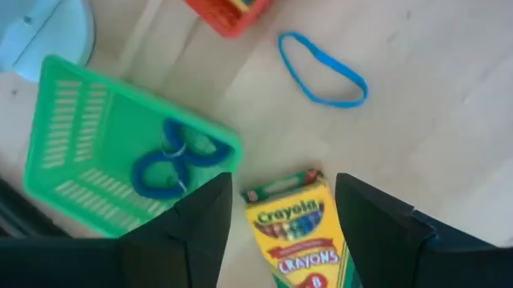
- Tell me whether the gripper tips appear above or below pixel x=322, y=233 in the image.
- Above
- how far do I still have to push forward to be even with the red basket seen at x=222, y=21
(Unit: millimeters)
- 78 mm
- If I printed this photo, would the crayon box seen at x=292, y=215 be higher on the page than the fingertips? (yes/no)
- No
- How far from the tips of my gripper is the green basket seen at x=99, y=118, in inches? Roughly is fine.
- 8 in
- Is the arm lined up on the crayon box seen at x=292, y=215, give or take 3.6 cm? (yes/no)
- No
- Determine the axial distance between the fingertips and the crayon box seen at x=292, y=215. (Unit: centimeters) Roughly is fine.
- 9 cm
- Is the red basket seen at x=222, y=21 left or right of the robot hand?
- Left
